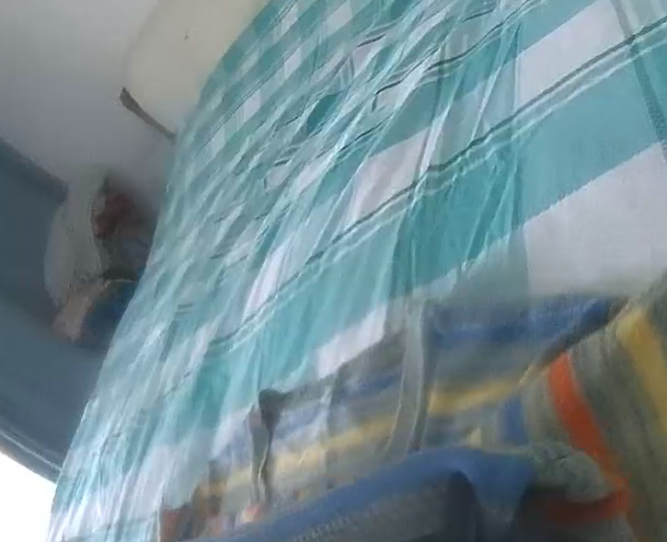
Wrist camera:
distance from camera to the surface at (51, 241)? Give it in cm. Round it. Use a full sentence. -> From where the picture was taken, the surface at (51, 241) is about 231 cm away.
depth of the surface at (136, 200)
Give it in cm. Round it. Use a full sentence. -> Relative to the camera, the surface at (136, 200) sits at a depth of 253 cm.
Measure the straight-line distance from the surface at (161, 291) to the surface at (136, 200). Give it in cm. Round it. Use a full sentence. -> A straight line from the surface at (161, 291) to the surface at (136, 200) would be 140 cm long.
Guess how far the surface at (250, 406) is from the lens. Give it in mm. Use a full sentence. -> The camera is separated from the surface at (250, 406) by 405 mm.
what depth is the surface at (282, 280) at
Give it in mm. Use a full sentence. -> From the viewpoint of this photo, the surface at (282, 280) is 480 mm away.
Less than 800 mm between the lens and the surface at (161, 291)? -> no
